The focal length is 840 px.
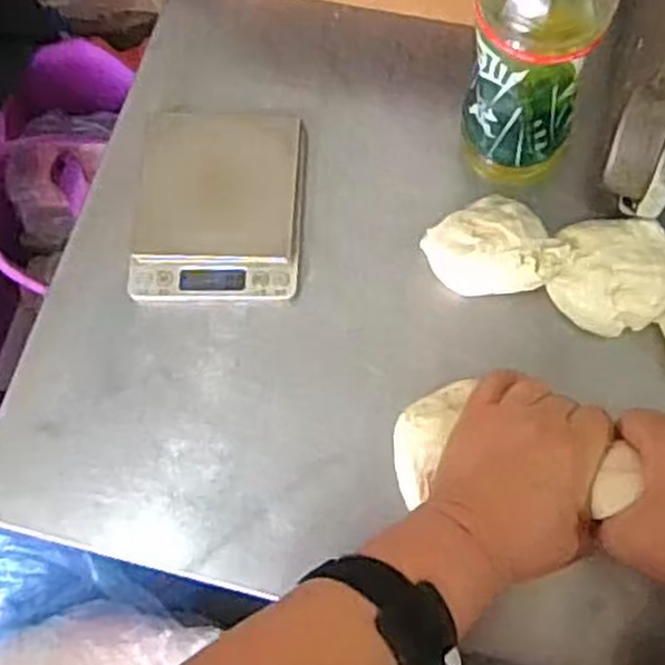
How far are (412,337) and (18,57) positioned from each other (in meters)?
0.488

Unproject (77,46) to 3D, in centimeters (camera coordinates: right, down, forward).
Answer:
(-23.9, -27.4, 80.8)

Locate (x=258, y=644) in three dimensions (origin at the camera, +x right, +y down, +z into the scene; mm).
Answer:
(-29, 128, 368)

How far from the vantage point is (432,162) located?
0.555m

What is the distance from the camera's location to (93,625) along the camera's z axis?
35.21 inches

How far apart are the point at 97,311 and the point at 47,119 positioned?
1.230 ft

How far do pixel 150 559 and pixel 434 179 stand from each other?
0.963ft

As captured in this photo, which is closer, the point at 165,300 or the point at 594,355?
the point at 165,300

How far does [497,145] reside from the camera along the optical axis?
0.500 meters

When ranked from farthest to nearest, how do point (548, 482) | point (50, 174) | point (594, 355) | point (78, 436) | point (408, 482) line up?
point (594, 355)
point (50, 174)
point (78, 436)
point (408, 482)
point (548, 482)

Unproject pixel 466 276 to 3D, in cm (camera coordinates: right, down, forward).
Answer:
(8.3, -3.5, 50.1)

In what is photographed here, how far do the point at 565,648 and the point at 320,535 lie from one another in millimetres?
231

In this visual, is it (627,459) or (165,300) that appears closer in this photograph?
(627,459)

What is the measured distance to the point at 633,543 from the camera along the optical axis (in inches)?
15.49

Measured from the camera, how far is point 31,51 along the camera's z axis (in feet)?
2.581

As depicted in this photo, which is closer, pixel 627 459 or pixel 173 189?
pixel 627 459

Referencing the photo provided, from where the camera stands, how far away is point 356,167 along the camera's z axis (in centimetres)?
55.8

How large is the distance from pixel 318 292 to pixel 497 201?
0.127 metres

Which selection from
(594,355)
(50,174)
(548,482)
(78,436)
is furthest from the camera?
(594,355)

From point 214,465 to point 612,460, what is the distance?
0.233 meters

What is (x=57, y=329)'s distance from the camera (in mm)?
549

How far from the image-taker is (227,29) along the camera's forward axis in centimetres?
58.3

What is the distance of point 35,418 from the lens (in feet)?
1.759
